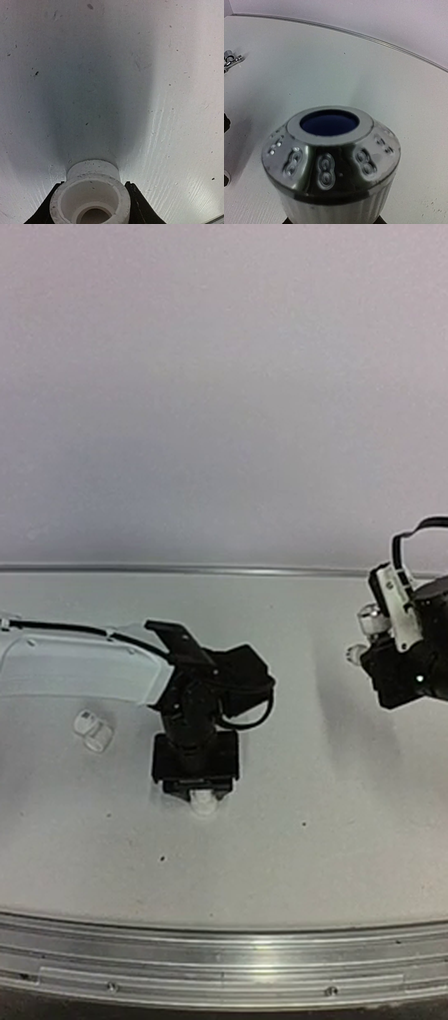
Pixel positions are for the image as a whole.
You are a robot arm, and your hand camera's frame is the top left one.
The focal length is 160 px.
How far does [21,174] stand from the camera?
0.317 ft

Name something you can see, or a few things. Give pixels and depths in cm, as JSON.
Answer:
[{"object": "white fitting", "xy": [91, 198], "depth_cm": 7.4}]

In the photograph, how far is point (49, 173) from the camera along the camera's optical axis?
100 mm

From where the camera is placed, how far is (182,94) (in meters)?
0.09

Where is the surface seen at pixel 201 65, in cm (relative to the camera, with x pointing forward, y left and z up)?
(8.8, -5.8, 2.9)

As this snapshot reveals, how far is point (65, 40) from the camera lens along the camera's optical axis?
0.230 ft

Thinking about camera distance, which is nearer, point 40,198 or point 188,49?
point 188,49

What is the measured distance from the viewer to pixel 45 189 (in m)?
0.11

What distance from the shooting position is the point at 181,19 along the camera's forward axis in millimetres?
75

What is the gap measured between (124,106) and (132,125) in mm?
14

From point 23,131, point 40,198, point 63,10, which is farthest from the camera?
point 40,198

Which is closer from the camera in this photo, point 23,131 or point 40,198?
point 23,131

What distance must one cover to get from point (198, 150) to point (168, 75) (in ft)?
0.24

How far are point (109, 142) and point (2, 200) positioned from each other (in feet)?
0.39

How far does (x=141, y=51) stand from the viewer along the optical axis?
79 millimetres

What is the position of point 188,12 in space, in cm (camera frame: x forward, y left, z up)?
(7.4, -4.6, 5.8)

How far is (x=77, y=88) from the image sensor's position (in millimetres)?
81

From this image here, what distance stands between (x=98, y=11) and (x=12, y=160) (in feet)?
0.35
